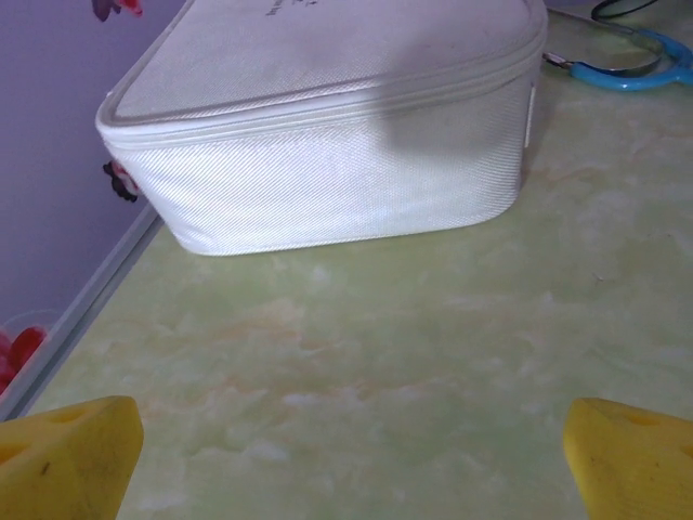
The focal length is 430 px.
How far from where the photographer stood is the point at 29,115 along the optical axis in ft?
0.96

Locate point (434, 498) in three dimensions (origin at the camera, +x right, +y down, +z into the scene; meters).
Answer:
(0.032, 0.088, 0.155)

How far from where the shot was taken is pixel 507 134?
0.639 ft

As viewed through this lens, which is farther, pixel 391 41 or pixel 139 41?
pixel 139 41

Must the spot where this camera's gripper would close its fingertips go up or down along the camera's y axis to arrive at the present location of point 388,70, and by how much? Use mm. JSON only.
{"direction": "up", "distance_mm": 109}

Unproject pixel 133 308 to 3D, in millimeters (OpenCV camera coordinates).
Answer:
(-128, 29, 254)

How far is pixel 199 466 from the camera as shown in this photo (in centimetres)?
18.4

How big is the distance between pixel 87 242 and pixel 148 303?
0.13 m

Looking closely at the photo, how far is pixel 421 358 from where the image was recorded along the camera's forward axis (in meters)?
0.19

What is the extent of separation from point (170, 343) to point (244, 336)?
43 mm

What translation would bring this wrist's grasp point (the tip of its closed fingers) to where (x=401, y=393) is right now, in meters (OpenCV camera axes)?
(0.023, 0.028, 0.089)

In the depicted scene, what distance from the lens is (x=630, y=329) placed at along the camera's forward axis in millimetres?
178

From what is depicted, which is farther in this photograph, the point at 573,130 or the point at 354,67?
the point at 573,130

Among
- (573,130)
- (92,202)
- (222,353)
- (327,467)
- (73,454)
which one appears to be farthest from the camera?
(92,202)

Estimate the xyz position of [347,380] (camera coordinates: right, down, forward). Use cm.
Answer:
(0.0, 5.5, 19.4)

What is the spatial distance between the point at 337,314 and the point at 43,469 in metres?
0.16

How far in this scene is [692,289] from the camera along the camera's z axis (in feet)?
0.60

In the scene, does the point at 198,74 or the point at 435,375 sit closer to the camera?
the point at 435,375

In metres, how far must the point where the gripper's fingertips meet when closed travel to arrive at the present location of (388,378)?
0.10

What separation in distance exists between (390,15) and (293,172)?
92mm

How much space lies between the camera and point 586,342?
179 mm

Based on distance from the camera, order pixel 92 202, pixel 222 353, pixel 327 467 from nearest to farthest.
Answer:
pixel 327 467
pixel 222 353
pixel 92 202

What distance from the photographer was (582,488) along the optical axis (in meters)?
0.09

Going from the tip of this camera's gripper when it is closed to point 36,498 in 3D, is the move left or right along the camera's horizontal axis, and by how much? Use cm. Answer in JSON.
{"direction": "left", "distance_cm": 5.0}

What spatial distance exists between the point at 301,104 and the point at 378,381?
0.413ft

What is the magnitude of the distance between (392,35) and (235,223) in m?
0.13

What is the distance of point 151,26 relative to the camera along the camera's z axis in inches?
14.95
